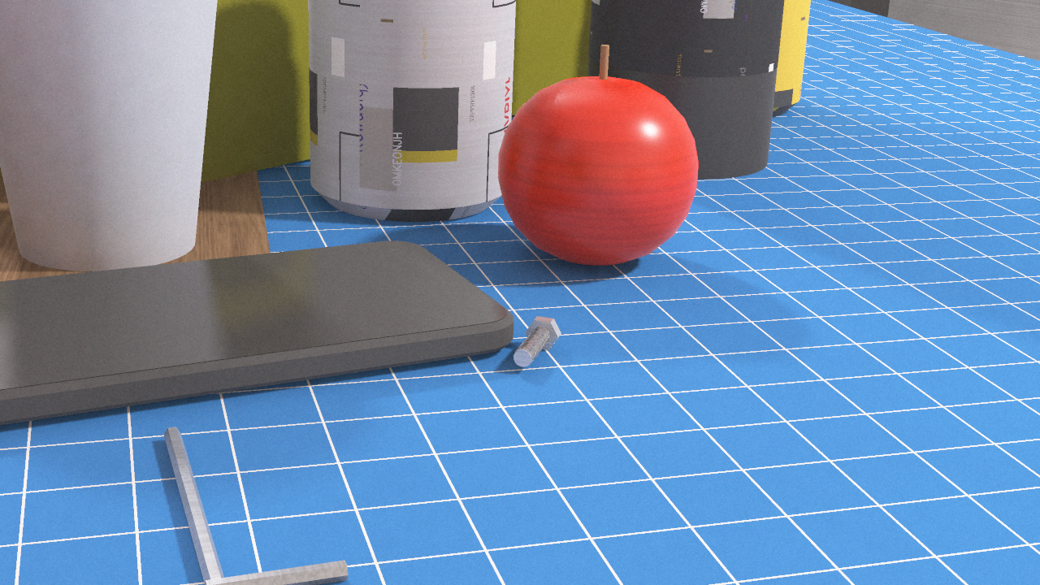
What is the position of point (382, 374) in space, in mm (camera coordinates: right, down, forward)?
(-34, 20, 343)

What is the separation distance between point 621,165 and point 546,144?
23 millimetres

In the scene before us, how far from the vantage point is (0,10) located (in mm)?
372

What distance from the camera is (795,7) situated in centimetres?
63.4

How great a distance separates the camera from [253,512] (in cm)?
27.4

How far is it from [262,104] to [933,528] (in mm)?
316

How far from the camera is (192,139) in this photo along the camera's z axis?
0.41m

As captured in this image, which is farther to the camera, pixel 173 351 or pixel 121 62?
pixel 121 62

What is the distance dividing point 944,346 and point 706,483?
11.5 centimetres

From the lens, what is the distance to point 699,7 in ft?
1.69

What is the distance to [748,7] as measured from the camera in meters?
0.52

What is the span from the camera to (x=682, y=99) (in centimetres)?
52.6

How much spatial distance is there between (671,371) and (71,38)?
7.20 inches

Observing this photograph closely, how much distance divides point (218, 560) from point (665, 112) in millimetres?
212

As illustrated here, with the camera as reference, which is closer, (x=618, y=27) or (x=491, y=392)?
(x=491, y=392)

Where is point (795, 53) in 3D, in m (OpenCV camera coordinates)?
(0.128, -0.111, 0.644)

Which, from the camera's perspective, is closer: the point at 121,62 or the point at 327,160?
the point at 121,62

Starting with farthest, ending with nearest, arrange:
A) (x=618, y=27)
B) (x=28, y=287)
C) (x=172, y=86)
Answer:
(x=618, y=27)
(x=172, y=86)
(x=28, y=287)

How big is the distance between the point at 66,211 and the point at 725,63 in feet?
0.83

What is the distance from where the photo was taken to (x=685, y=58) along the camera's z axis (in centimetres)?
52.1

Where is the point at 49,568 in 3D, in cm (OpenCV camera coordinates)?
(-8.6, 5.0, 25.1)

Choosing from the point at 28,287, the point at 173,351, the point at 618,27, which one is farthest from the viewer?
the point at 618,27

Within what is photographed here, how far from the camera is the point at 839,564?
0.866 feet
